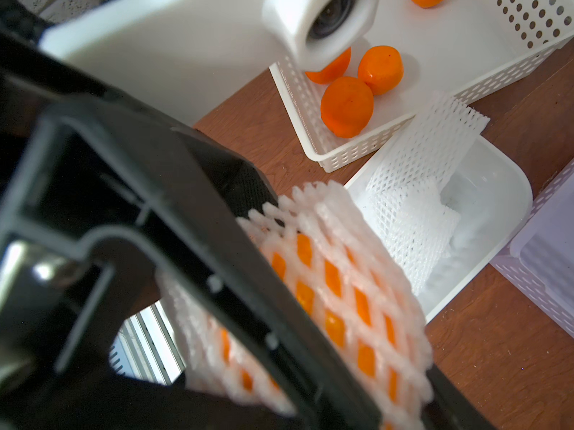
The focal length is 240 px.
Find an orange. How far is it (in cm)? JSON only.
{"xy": [381, 67], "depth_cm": 32.8}
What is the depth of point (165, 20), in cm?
6.6
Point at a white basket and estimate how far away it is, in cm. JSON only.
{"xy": [467, 51], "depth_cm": 34.4}
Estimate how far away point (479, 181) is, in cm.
30.3
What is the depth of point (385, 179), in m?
0.29
